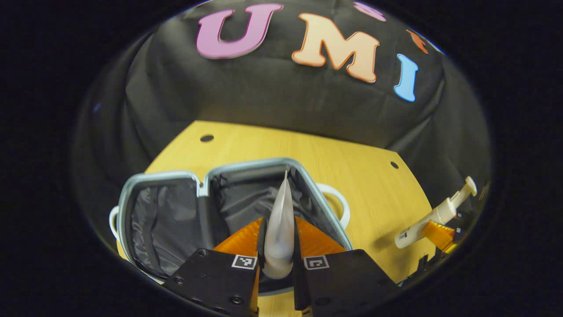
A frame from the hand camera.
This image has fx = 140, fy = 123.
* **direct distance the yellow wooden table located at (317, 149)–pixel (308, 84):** 0.27 m.
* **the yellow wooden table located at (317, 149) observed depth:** 0.51 m.
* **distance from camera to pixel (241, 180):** 0.31 m.
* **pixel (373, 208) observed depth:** 0.33 m.
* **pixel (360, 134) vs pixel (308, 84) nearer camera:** Pixel (308, 84).
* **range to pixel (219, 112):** 0.50 m.
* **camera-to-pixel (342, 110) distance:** 0.47 m.
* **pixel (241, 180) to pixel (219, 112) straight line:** 0.37 m.
